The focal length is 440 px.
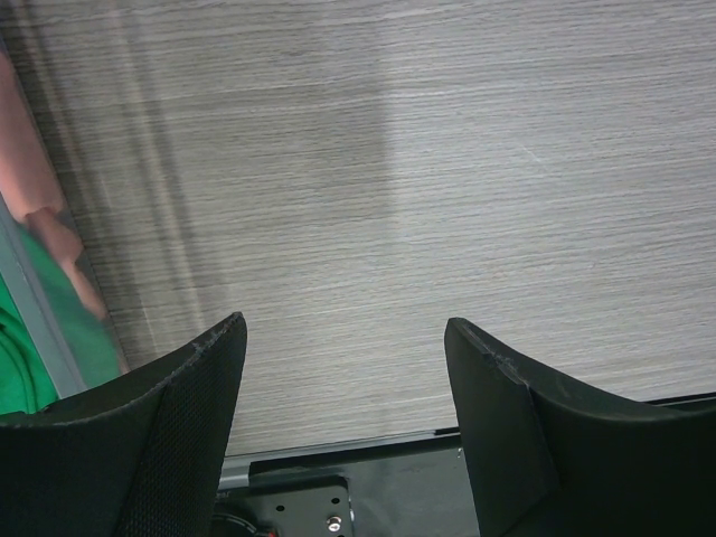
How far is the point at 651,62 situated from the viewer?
229 millimetres

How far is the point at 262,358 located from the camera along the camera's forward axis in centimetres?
27.6

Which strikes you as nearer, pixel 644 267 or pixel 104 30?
pixel 104 30

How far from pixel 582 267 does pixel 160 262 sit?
0.252 m

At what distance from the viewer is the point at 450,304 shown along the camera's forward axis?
0.274 meters

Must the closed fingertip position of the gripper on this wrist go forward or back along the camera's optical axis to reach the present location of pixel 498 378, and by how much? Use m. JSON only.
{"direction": "back", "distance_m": 0.053}

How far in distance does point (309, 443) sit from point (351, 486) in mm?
53

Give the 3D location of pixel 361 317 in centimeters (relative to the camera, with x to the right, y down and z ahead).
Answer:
(0.2, 2.8, 27.1)

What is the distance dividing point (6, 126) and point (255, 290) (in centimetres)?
13.5

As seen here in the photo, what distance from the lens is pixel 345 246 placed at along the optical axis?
9.95 inches

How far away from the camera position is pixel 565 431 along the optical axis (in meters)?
0.068

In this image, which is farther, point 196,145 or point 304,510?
point 304,510

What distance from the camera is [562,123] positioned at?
23.7 centimetres

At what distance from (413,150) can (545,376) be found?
0.550 feet

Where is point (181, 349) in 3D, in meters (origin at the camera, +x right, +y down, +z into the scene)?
(-0.045, 0.020, 0.110)

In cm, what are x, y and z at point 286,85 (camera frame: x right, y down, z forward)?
(-3.6, -9.2, 21.7)

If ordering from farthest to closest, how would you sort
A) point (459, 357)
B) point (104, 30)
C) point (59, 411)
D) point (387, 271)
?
point (387, 271), point (104, 30), point (459, 357), point (59, 411)

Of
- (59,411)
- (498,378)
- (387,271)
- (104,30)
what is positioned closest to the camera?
(59,411)

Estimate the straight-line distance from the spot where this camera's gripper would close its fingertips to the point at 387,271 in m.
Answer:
0.115

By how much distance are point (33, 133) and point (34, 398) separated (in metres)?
0.134

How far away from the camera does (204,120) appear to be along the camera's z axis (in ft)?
0.721

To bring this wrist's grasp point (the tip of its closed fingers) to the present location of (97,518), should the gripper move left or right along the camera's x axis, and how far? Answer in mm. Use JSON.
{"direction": "left", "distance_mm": 36}

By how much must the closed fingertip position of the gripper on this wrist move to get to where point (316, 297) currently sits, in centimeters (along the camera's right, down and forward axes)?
(-2.2, -0.3, 11.4)

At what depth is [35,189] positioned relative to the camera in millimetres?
186

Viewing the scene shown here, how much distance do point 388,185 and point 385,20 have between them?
0.263 feet

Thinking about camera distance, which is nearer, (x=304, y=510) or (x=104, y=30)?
(x=104, y=30)

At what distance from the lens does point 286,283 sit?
25.8 centimetres
